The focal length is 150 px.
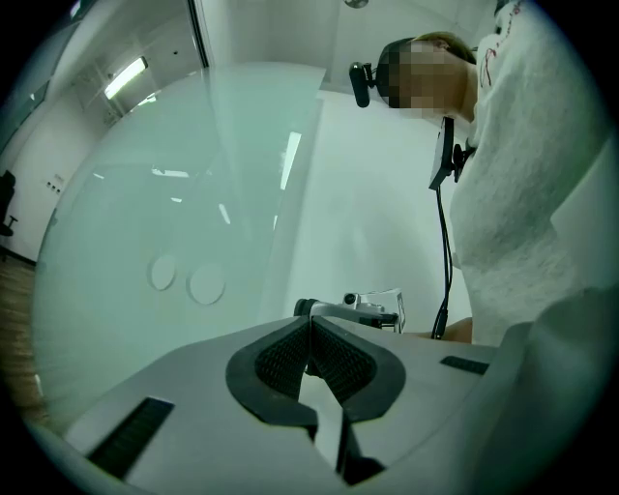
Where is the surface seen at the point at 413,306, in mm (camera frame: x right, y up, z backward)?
(306, -179, -359)

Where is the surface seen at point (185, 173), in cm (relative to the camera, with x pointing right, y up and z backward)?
(-55.4, 32.6, -49.5)

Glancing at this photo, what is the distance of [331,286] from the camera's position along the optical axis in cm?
38.5

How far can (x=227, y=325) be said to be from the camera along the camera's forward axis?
341 millimetres

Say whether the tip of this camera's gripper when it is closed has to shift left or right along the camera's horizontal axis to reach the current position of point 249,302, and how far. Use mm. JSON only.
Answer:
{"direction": "left", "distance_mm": 171}

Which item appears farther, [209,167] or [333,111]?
[333,111]

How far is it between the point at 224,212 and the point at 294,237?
257 millimetres

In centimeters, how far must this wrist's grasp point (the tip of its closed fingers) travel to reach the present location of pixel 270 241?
34.6

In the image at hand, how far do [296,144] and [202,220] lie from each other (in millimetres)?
520

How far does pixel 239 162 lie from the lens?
1.757 ft

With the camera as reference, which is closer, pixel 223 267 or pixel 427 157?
pixel 223 267

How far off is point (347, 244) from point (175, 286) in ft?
1.787

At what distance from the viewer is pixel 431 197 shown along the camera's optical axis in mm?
484

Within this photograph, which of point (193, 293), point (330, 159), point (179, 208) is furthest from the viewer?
point (330, 159)

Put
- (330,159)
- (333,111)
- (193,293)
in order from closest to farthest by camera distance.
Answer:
(193,293)
(330,159)
(333,111)

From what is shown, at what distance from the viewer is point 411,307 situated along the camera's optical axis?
1.175 feet

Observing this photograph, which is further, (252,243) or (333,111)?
(333,111)

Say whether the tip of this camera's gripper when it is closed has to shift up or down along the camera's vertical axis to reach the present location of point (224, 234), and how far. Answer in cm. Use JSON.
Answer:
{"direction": "up", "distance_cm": 9.1}

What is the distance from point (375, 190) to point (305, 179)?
0.871 feet

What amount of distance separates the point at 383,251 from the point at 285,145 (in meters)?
0.614

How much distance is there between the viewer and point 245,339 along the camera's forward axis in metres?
0.068

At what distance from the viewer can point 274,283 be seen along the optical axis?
38.6 cm

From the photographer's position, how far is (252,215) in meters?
0.451

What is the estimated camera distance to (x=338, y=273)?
1.302ft

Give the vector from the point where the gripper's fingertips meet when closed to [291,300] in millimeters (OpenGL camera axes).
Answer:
(-55, -89, -262)

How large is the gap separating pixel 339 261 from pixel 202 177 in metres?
0.630

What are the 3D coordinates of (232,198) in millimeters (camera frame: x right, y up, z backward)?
(-271, 169, -468)
